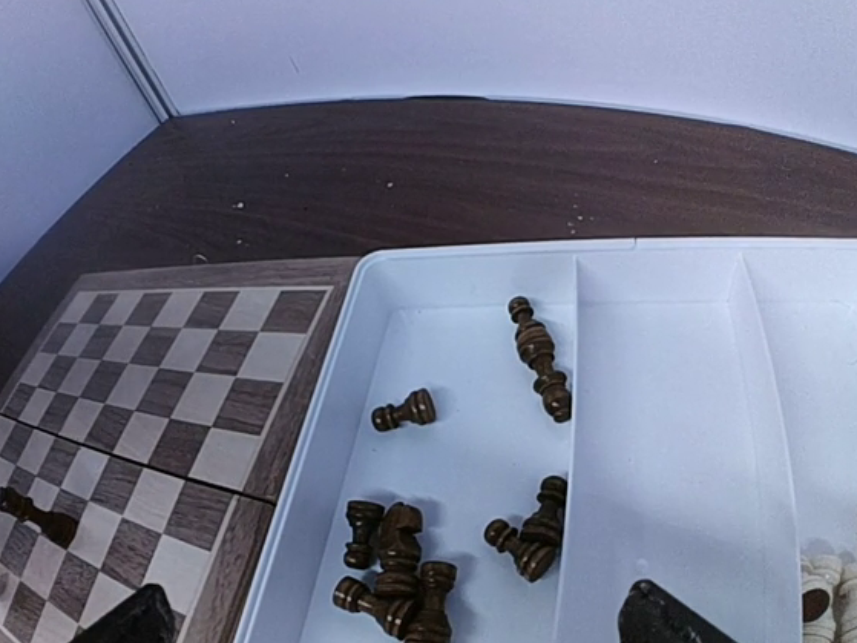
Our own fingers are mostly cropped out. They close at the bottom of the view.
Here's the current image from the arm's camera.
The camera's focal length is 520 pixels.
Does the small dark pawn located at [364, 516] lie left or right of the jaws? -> Left.
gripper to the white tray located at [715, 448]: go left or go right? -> Right.
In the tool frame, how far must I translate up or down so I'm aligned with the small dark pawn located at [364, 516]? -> 56 millimeters down.
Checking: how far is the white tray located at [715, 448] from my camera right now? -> 180 millimeters.
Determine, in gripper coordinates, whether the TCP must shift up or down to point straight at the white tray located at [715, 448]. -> Down.
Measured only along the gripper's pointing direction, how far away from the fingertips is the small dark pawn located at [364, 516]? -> 94 millimeters.
